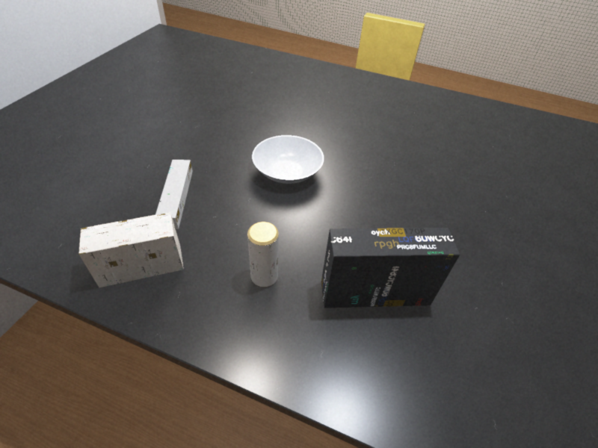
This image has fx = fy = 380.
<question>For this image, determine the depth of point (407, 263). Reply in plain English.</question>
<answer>Along the camera's viewing axis, point (407, 263) is 61.9cm out.</answer>
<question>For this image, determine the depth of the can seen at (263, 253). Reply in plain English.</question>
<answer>Along the camera's viewing axis, the can seen at (263, 253) is 65.2cm out.</answer>
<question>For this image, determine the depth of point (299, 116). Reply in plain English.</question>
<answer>Along the camera's viewing axis, point (299, 116) is 114.7cm out.</answer>
